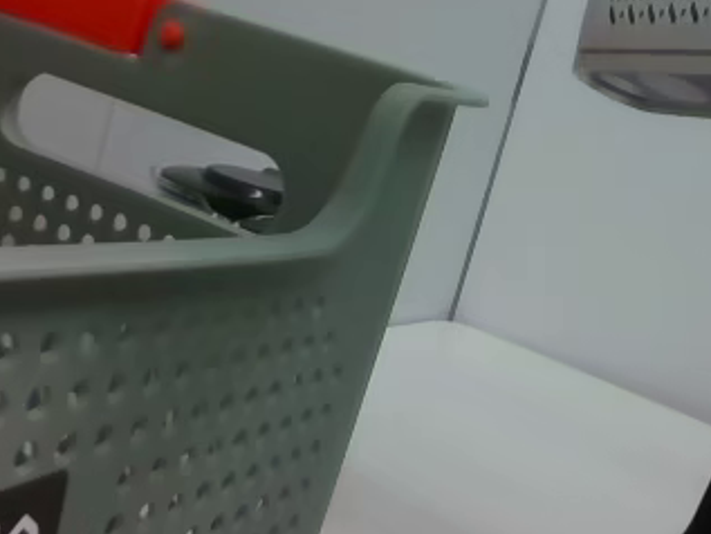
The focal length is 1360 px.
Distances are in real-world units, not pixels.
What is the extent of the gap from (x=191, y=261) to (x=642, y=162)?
68.6 centimetres

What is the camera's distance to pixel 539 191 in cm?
92.7

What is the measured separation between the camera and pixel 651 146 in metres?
0.889

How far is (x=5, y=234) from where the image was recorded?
1.491ft

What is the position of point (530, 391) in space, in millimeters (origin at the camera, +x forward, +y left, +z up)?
(833, -107, -76)

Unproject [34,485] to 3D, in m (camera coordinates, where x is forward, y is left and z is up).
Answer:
(0.244, 0.056, -0.038)

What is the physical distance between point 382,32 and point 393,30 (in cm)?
1.2

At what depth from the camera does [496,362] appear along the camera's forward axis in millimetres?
878

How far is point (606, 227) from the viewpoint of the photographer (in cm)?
90.6

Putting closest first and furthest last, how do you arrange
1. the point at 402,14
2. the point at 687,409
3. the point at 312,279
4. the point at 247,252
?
the point at 247,252
the point at 312,279
the point at 402,14
the point at 687,409

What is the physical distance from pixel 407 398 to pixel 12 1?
0.372 m

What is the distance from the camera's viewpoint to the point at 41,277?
0.215 meters

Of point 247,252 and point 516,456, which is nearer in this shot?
point 247,252

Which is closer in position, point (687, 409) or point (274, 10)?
point (274, 10)

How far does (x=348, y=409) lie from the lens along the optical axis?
35.1cm

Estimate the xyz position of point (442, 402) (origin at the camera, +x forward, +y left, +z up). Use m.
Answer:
(0.764, -0.049, -0.076)

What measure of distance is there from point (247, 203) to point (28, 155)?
11.7cm

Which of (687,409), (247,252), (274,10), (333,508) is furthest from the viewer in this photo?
(687,409)

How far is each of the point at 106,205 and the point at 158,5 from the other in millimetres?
66

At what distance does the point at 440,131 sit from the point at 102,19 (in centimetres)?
15.2

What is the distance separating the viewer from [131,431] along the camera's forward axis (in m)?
0.269

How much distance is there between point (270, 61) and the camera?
406mm

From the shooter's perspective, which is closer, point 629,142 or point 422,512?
point 422,512
